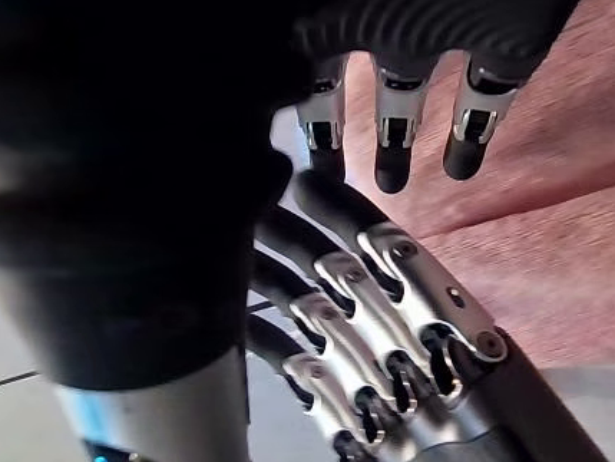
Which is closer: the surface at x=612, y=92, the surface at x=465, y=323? the surface at x=465, y=323
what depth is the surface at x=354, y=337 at 13.0 centimeters
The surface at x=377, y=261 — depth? 12.8 centimeters
